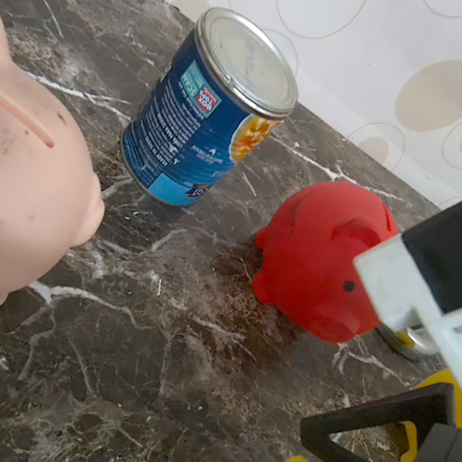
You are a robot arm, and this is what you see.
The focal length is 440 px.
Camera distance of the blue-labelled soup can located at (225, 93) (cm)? Maybe 26.8 centimetres.
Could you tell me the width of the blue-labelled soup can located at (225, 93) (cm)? Something like 7.7 centimetres.
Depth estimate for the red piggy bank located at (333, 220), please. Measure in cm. The depth is 30.8 centimetres.
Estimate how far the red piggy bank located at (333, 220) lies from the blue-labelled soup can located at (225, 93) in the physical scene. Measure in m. I'd say 0.116 metres.
